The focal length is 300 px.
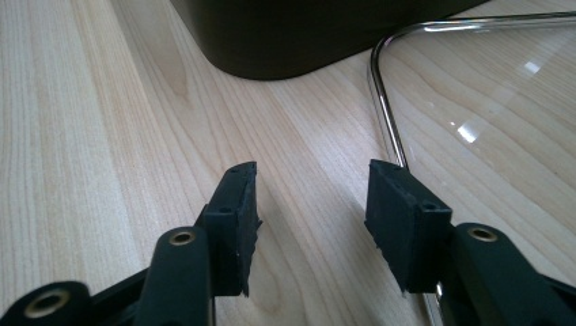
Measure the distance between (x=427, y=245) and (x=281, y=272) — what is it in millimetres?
50

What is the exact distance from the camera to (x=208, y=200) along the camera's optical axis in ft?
0.374

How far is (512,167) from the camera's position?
11.8cm

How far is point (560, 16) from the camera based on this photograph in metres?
0.166

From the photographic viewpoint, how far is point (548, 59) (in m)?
0.150

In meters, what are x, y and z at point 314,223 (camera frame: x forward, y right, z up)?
(0.108, 0.010, -0.022)

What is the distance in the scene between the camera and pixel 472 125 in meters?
0.129

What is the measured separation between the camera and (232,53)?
0.138m

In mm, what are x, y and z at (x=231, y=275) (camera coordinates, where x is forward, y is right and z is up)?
(68, -13, -26)

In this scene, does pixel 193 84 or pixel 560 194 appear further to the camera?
pixel 193 84

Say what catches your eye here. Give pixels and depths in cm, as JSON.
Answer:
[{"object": "table", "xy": [87, 122], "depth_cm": 13.7}]

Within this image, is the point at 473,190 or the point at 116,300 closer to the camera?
the point at 116,300

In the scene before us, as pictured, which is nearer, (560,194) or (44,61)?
(560,194)

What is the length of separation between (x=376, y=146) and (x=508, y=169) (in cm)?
5.2

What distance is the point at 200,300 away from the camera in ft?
0.157

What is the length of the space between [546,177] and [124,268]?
0.162 meters

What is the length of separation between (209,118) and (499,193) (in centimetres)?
12.3

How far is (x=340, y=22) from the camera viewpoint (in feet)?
0.440
